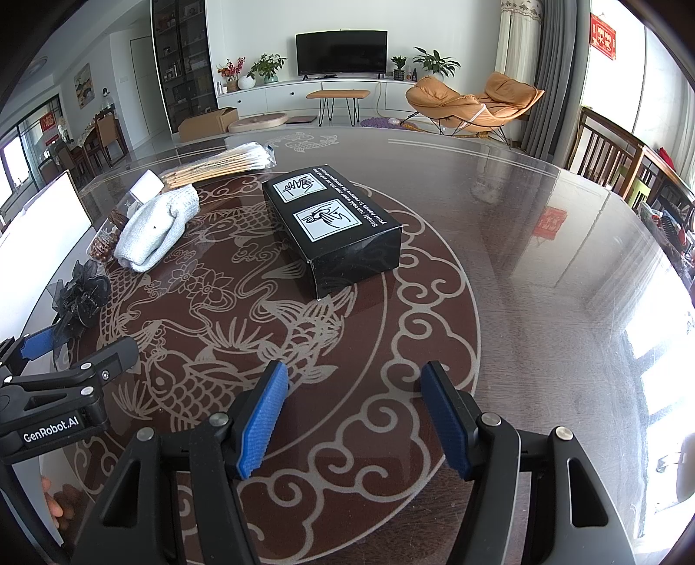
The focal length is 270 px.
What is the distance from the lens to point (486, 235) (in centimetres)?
20.2

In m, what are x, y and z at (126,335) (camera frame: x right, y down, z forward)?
(-0.156, 0.026, 0.135)

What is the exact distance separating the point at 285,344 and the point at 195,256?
0.112 meters

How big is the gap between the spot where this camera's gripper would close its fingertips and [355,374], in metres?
0.001

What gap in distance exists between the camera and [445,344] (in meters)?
0.139

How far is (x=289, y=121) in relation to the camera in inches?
81.57

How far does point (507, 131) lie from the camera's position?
1.910 meters

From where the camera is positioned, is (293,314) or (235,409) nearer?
(235,409)

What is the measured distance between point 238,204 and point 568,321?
0.294m

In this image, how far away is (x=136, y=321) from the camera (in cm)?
14.2

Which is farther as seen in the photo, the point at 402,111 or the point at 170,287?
the point at 402,111

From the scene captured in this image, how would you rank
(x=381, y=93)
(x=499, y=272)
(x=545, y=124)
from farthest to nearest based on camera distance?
(x=381, y=93) → (x=545, y=124) → (x=499, y=272)

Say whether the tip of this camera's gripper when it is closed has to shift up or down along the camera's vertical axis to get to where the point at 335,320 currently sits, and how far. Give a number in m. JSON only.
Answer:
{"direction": "up", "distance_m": 0.024}

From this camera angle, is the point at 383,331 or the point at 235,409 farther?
the point at 383,331

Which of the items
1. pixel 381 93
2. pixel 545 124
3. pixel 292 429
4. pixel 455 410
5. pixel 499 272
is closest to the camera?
pixel 455 410

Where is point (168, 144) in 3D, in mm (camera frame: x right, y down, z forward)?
(-2128, -1766, 2168)

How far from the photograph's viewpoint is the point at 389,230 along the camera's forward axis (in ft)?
0.480

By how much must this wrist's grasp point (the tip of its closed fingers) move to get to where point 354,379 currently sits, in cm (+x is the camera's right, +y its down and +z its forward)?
(0.0, 0.3, -0.2)

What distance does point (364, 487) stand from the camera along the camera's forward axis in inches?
3.72

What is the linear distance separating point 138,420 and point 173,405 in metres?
0.028

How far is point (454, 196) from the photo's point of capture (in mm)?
239

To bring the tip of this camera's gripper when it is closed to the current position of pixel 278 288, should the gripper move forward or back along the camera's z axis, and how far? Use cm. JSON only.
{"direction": "forward", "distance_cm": 3.2}

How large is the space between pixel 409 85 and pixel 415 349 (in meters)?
2.656

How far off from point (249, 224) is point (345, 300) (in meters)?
0.111

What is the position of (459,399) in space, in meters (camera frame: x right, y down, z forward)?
(0.038, 0.036, 0.085)

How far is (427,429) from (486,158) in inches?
14.69

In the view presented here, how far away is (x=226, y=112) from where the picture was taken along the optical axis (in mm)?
1993
